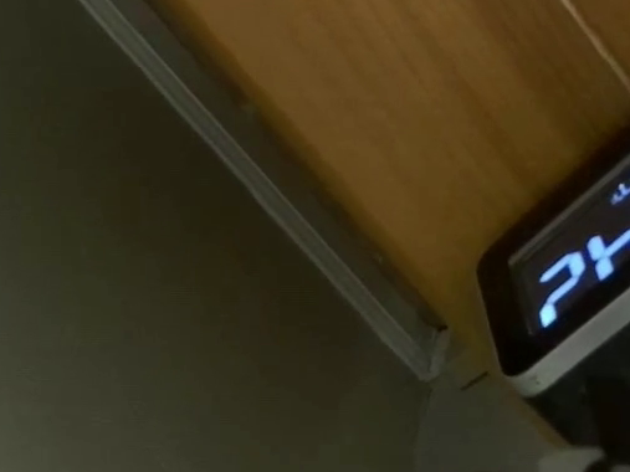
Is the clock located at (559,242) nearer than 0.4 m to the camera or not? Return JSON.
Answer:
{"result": true}
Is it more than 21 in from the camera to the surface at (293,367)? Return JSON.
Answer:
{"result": true}
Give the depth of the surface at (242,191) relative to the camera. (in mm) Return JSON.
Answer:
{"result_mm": 810}
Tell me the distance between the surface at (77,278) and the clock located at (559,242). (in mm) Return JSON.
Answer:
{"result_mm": 390}
